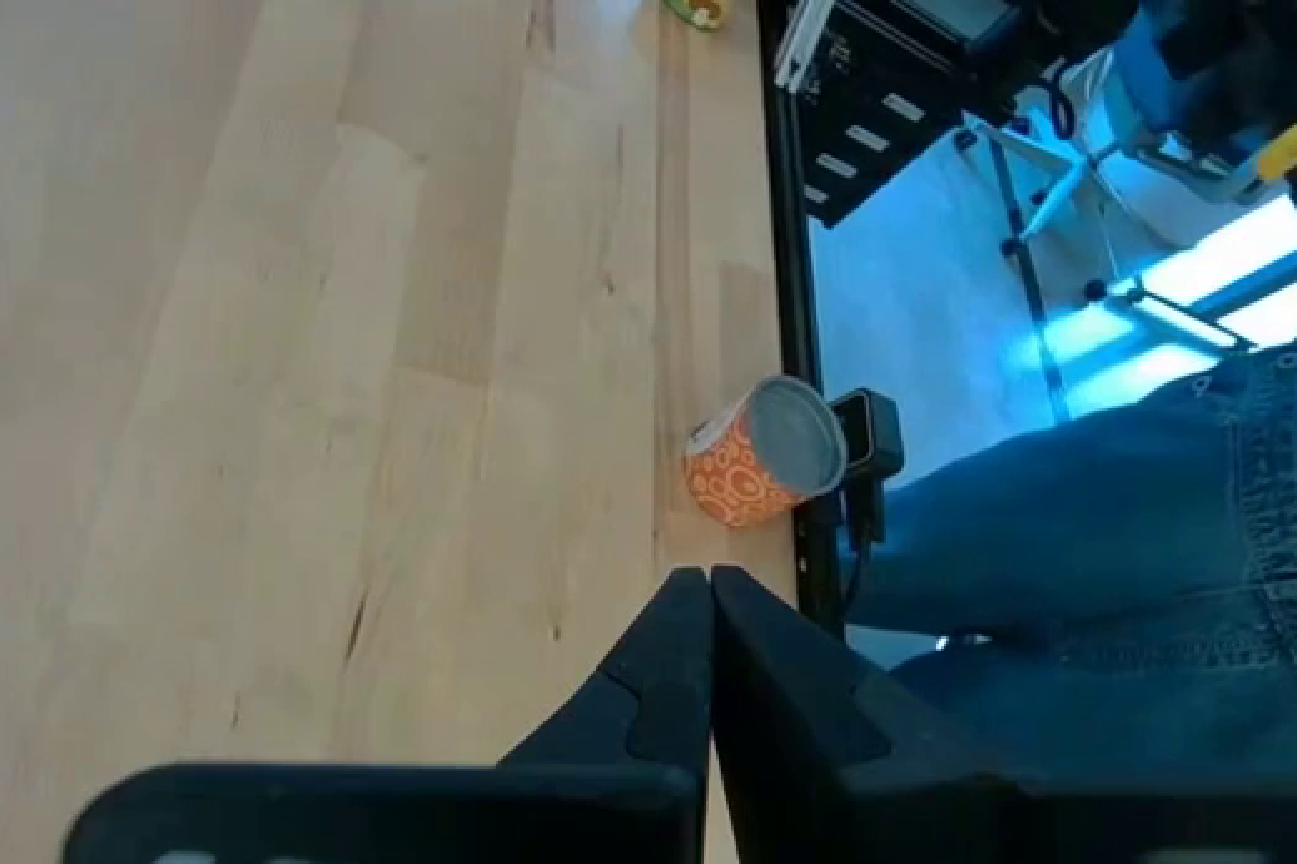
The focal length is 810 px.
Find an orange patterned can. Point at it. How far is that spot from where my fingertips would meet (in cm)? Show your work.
Where the fingertips would meet: pixel (697, 601), depth ≈ 11.0 cm
Orange patterned can: pixel (762, 462), depth ≈ 39.6 cm
Ahead = object depth − fingertip depth = 39.6 − 11.0 = 28.6 cm
Right of the fingertips ≈ 5.8 cm
Down from the fingertips ≈ -1.8 cm
Straight-line distance = √(ahead² + right² + down²) = √(28.6² + 5.8² + (-1.8)²) = 29.2 cm
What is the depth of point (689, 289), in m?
0.494
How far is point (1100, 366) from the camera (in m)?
2.612
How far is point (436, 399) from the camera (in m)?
0.382
